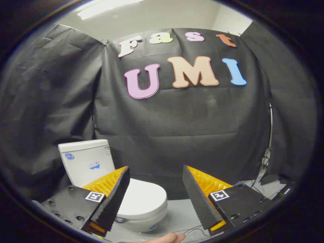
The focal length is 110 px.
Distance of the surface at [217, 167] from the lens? 67.0 centimetres.
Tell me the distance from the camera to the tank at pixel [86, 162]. 48.4 centimetres.
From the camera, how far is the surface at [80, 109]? 73.2 centimetres.
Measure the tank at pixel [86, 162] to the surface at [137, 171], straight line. 43.6 centimetres.
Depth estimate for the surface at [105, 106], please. 88.3 centimetres.
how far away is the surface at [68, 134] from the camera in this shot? 59.7 centimetres.
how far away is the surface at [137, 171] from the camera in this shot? 79.4 centimetres.
